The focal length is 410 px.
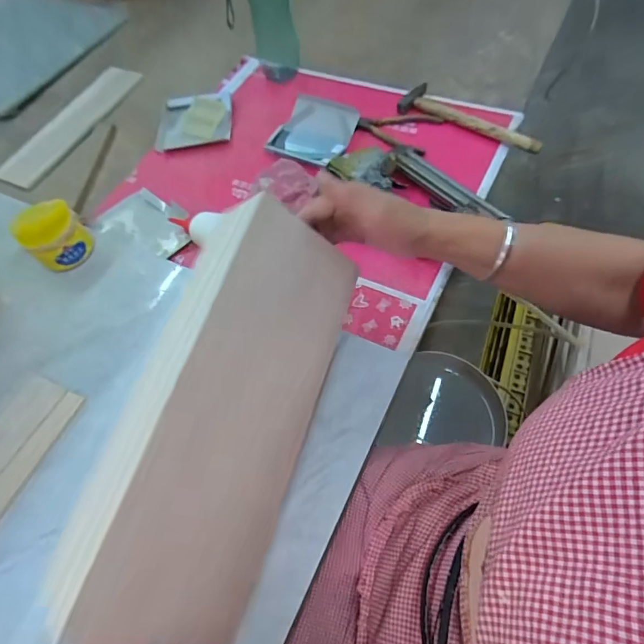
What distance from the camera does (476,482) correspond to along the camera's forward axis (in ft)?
1.431

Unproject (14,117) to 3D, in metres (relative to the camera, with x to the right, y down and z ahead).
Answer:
(-0.609, -0.404, 0.824)

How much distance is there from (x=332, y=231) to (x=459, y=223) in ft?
0.434

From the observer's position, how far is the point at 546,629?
0.606 feet

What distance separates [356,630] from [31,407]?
45.3 centimetres

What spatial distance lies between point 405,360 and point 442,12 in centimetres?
83.8

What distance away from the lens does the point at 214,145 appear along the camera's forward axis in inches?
28.49

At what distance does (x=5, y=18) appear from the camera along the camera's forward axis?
0.953 metres

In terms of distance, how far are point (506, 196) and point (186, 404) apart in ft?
5.262

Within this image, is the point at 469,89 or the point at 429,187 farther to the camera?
the point at 469,89

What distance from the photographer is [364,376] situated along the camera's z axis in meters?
0.480

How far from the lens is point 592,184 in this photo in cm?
160.5

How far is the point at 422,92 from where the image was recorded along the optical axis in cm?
73.0

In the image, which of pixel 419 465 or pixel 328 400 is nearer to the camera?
pixel 328 400

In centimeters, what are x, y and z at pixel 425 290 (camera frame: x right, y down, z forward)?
(13.8, -4.2, 54.8)

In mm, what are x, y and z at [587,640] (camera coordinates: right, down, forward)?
(110, 132, 171)

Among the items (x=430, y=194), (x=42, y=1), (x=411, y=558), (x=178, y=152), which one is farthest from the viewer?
(x=42, y=1)

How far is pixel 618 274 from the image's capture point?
0.355 metres

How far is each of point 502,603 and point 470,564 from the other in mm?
98

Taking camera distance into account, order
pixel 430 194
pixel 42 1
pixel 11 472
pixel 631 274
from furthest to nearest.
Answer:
pixel 42 1 > pixel 430 194 > pixel 11 472 > pixel 631 274

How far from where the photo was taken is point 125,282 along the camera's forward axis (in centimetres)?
58.1

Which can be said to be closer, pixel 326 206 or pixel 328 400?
pixel 326 206

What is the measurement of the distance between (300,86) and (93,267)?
0.530 m
